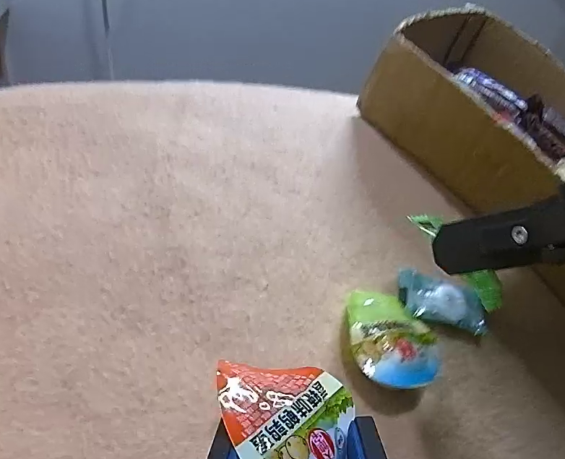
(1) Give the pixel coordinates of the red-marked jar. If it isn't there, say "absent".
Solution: absent
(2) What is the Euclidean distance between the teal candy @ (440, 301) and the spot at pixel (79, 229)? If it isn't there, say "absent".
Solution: The distance is about 0.16 m.
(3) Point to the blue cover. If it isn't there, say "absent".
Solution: absent
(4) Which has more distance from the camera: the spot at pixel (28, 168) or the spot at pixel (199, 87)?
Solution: I think the spot at pixel (199, 87).
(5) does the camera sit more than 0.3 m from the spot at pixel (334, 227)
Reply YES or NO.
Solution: NO
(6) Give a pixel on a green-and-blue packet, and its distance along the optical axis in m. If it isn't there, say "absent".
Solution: (389, 341), 0.16 m
